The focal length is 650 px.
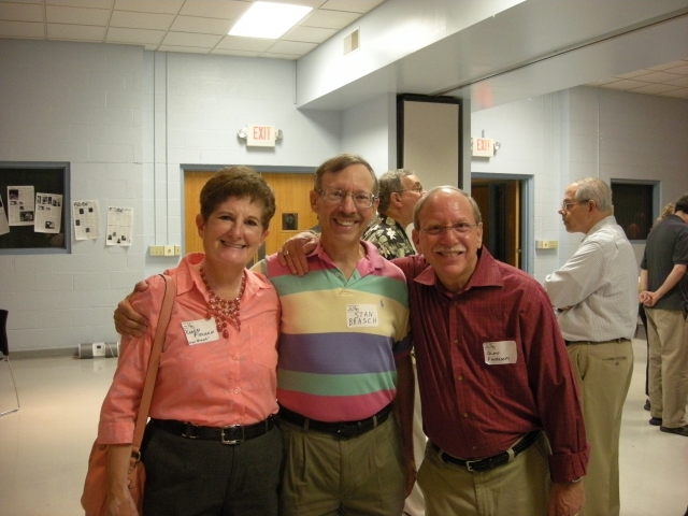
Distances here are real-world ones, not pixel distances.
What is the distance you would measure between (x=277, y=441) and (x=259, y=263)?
577mm

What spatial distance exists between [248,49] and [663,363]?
546cm

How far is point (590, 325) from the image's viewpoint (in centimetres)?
320

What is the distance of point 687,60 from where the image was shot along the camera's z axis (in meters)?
8.09

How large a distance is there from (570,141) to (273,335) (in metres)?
8.55

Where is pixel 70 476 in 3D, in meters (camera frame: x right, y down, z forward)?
(-1.70, 1.36, 4.04)

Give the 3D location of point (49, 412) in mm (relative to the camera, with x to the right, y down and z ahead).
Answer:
(-2408, 1264, 5336)

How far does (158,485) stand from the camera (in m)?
1.73

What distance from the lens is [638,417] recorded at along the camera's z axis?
17.4ft

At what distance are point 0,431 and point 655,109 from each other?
9.73 meters

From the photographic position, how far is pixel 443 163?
278 inches

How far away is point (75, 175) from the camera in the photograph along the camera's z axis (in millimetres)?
7363

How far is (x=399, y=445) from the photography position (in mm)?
2072

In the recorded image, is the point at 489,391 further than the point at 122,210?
No

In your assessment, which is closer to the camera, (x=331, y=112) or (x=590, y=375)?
(x=590, y=375)

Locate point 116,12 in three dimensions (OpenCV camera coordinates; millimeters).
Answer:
(-2171, -2345, 6219)

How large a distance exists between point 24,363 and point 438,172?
494 centimetres

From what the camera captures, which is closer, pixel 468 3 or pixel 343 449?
pixel 343 449

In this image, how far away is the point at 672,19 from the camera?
4.39 metres

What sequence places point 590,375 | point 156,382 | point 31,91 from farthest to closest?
point 31,91
point 590,375
point 156,382

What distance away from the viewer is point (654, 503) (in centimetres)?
365

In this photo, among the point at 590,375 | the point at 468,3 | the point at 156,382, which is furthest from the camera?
the point at 468,3

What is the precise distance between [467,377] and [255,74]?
6.75 metres
